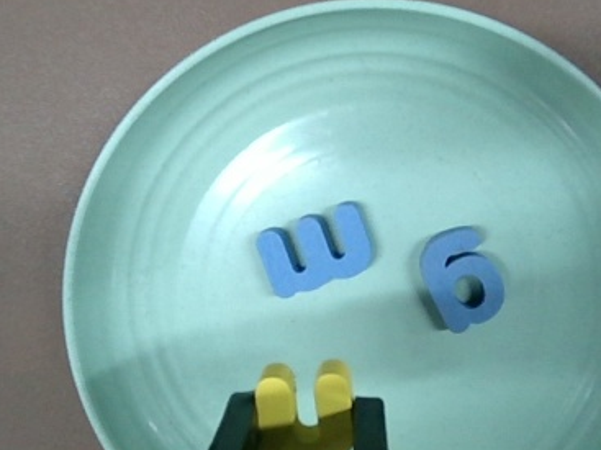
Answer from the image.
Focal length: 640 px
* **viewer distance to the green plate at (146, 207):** 22cm
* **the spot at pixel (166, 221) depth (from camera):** 22cm
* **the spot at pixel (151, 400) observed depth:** 23cm
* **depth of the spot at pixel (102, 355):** 22cm
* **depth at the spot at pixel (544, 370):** 21cm
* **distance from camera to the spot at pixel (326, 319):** 22cm
